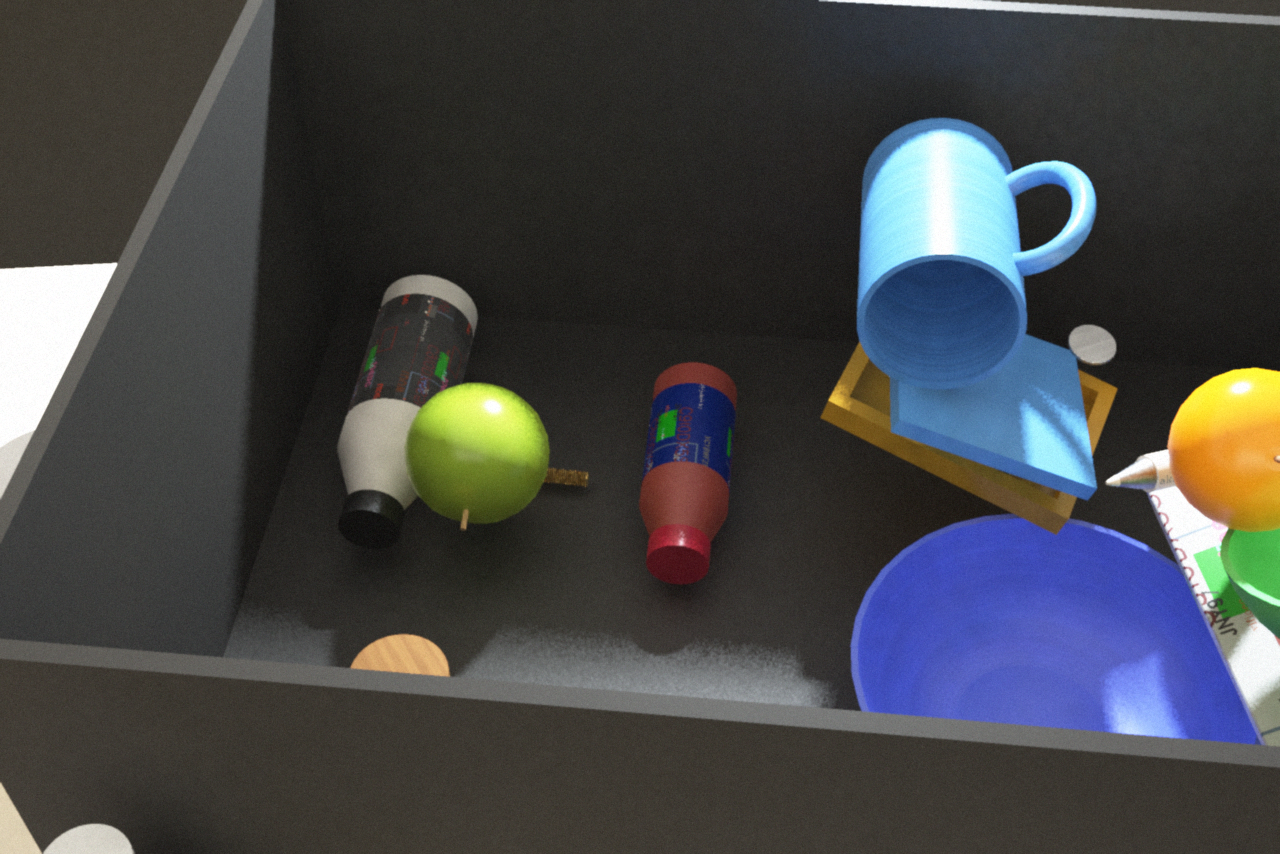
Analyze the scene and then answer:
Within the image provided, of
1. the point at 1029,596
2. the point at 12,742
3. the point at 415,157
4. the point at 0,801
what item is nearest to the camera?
the point at 12,742

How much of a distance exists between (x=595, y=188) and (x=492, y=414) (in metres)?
0.159

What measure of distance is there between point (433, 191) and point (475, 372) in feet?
0.337

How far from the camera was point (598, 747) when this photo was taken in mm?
479

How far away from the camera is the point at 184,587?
678 mm

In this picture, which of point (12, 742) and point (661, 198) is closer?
point (12, 742)

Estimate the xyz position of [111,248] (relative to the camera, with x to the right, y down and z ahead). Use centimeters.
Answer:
(-80.0, -27.0, 236.5)

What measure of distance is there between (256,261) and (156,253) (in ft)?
0.410

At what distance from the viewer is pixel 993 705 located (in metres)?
0.714

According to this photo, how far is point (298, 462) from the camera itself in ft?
2.691

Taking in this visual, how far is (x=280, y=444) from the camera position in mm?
803

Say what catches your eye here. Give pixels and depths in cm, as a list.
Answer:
- tile (1009,419): 70.1 cm

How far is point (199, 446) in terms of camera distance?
684 mm

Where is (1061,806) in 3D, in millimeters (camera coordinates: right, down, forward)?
(129, 116, 477)

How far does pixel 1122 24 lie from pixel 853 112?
0.131m

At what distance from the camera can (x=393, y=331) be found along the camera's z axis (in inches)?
32.02

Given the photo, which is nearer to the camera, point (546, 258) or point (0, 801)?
point (0, 801)

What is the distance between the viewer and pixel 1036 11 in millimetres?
719
